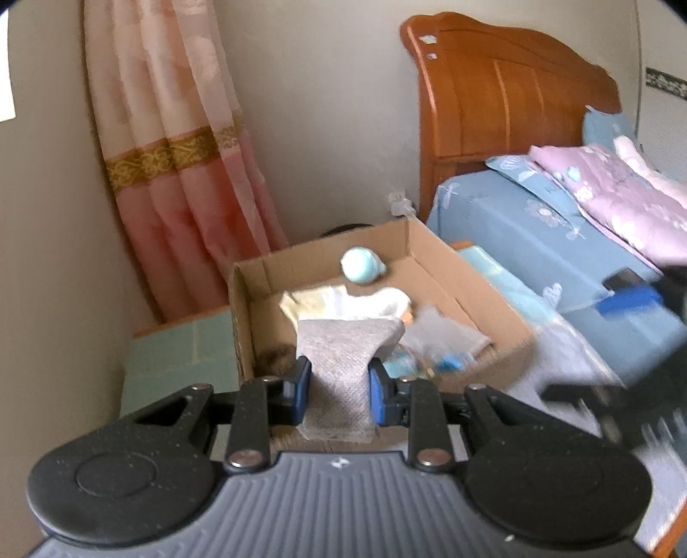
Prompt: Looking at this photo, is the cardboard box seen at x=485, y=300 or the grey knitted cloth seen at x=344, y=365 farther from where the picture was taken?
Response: The cardboard box.

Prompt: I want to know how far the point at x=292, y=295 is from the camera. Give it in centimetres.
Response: 41.9 cm.

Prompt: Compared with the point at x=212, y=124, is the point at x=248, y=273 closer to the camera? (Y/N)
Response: Y.

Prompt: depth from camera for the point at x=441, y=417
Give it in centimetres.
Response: 7.7 cm.

